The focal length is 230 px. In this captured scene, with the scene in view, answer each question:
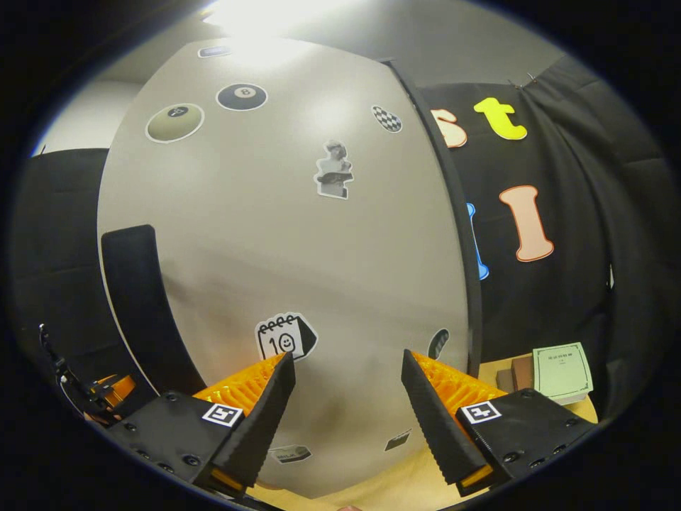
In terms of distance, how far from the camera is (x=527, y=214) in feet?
1.890

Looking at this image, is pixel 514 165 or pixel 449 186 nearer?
pixel 449 186

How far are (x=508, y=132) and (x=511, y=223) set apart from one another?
0.443 meters

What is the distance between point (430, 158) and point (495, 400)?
0.973 ft

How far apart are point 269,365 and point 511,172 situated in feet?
3.017

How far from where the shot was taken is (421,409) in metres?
0.085

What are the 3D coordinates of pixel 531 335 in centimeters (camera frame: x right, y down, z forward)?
(70.3, 32.9, 55.5)

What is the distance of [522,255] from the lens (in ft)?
1.933

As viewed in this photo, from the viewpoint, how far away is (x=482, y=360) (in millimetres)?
632

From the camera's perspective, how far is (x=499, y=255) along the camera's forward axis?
0.626 meters

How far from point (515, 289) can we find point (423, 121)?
27.05 inches

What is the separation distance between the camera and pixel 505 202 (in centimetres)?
61.1

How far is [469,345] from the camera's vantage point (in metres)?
0.269

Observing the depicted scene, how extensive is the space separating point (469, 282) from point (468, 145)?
71.3 cm

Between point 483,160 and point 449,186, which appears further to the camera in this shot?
point 483,160

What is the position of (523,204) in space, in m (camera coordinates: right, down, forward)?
(0.639, -0.208, 0.581)

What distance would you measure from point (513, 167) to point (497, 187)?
129 mm

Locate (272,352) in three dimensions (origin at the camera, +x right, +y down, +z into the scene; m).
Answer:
(-0.045, 0.071, 0.130)

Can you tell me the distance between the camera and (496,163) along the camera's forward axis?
0.614 meters

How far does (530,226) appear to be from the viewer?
1.876 ft
